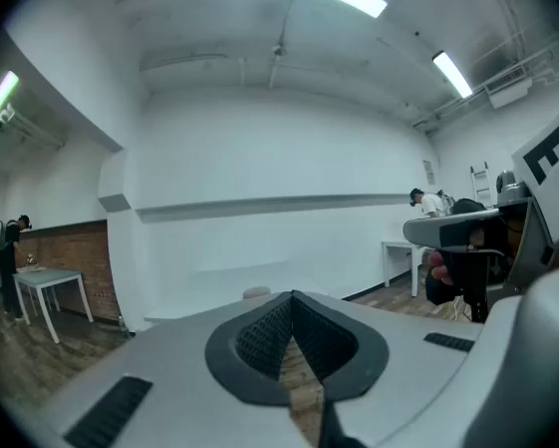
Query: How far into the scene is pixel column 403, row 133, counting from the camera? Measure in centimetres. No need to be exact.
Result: 228 cm.
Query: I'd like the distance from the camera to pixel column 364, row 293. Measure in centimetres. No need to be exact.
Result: 204 cm from the camera.
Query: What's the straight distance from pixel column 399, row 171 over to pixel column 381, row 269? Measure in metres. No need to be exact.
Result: That's roughly 1.77 m.
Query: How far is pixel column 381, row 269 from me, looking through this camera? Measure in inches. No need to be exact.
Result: Looks like 84 in.
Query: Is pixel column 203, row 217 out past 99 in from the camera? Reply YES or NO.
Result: NO.
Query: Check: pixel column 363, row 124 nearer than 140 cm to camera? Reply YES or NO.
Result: NO.
